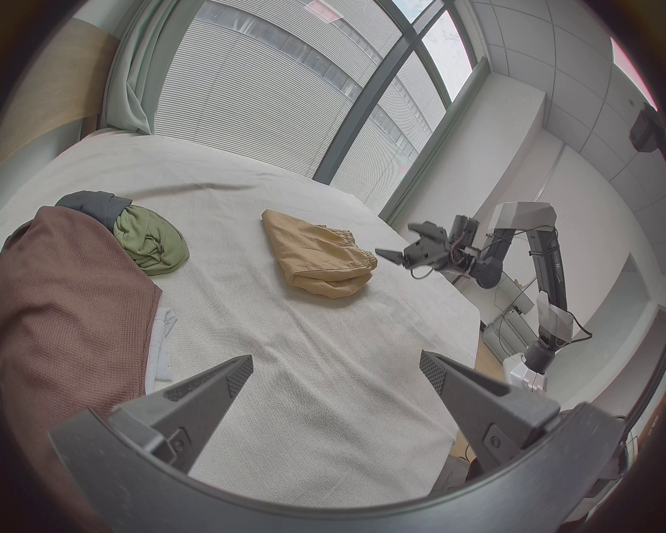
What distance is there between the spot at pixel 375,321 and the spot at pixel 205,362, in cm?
approx. 30.9 cm
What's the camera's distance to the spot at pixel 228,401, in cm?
approx. 6.4 cm
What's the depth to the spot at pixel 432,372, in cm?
approx. 7.0 cm
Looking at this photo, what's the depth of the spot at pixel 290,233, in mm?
approx. 379 mm
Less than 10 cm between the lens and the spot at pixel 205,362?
no
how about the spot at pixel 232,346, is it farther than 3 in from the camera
yes
